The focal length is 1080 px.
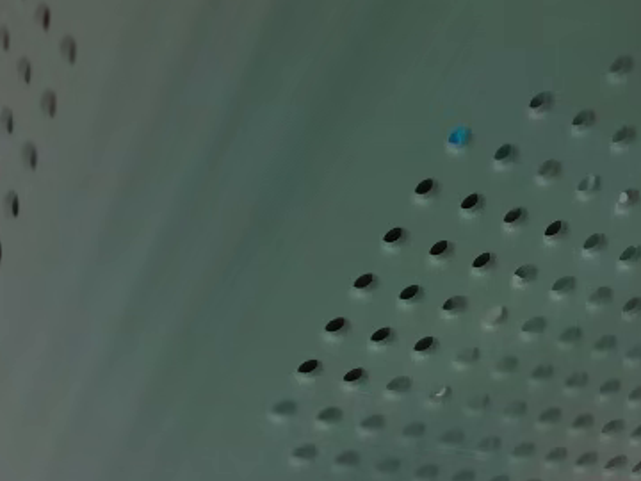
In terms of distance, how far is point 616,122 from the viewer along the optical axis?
7.18 inches

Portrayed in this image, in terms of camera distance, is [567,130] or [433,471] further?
[433,471]

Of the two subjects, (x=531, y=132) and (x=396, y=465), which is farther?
(x=396, y=465)

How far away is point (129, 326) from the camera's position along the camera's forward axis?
18.0 cm

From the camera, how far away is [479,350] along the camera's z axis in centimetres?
20.6

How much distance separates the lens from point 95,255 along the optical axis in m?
0.179

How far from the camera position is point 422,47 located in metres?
0.160

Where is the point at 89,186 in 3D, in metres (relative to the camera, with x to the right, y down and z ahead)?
(-0.037, -0.009, 0.177)

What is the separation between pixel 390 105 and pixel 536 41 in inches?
0.96

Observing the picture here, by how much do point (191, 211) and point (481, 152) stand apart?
4.8 centimetres

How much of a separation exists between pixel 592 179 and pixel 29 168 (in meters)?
0.097

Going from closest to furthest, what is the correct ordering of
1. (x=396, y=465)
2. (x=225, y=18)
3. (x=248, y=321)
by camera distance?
(x=225, y=18)
(x=248, y=321)
(x=396, y=465)

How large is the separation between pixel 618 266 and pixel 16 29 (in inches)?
4.62

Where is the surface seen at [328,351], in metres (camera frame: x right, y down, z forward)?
(0.001, 0.020, 0.192)

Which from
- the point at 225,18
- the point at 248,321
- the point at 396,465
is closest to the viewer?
the point at 225,18

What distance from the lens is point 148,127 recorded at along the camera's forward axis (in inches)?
6.60

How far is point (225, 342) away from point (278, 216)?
0.086 ft

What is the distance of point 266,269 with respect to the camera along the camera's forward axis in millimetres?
177

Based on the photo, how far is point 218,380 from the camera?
18.8 centimetres

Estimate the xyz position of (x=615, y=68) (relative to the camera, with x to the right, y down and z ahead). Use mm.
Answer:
(47, -27, 175)

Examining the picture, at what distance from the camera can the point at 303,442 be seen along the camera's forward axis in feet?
0.673

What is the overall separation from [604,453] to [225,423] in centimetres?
9.7
